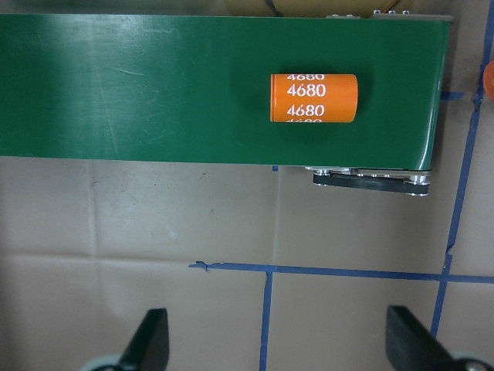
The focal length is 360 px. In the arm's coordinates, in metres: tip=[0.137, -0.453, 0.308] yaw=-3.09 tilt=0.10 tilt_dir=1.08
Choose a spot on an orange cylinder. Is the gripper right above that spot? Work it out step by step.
Orange cylinder: pixel (302, 97)
Spot straight below the gripper: (270, 187)
Offset right in the image ≈ 0.030 m
Offset up in the image ≈ 0.108 m
Image right, in the arm's axes = (cos(yaw), sin(yaw)) = (cos(-3.09), sin(-3.09)) = (-0.999, -0.052)
Image up, in the arm's axes = (-sin(yaw), cos(yaw)) = (0.052, -0.999)
Move = offset right × image right + offset up × image up = 0.030 × (-0.999, -0.052) + 0.108 × (0.052, -0.999) = (-0.024, -0.109) m
New position = tip + move = (0.137, -0.453) + (-0.024, -0.109) = (0.113, -0.562) m
Distance to move = √((-0.024)² + (-0.109)²) = 0.112 m
Lined up (within 0.02 m)? 0.112 ≥ 0.02, so no
